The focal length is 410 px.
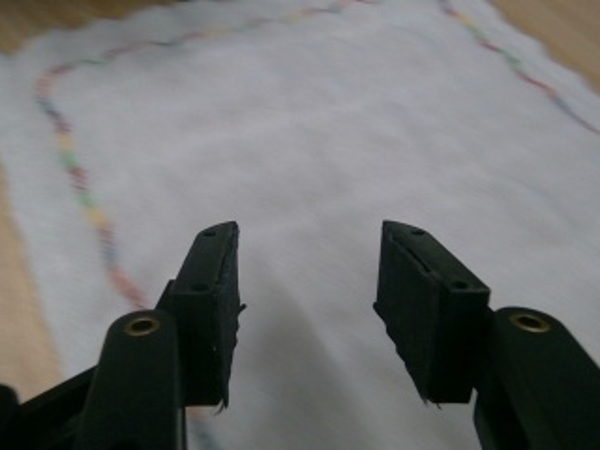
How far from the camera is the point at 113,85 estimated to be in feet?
0.607

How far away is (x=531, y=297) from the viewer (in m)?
0.157

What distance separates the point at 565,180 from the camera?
0.619ft

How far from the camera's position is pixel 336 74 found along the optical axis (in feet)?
0.677

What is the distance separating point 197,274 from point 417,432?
0.310 feet

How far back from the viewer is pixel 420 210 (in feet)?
0.560

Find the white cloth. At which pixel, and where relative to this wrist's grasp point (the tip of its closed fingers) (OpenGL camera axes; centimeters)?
[364, 113], offset (2.9, 5.9, -8.2)

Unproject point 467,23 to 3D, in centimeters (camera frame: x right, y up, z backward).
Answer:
(9.7, 11.7, -24.2)

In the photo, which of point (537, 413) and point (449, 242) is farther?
point (449, 242)

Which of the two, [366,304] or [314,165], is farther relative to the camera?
[314,165]

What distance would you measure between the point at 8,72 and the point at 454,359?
21.8 cm

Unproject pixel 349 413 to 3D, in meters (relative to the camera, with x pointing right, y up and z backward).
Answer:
(0.015, -0.059, -0.128)

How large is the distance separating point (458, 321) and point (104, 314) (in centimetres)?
11.2

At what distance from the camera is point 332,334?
0.140 meters

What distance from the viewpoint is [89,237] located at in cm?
14.6

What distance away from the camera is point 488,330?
0.231 ft

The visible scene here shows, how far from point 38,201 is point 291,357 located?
11.2 cm

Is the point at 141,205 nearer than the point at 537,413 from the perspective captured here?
No
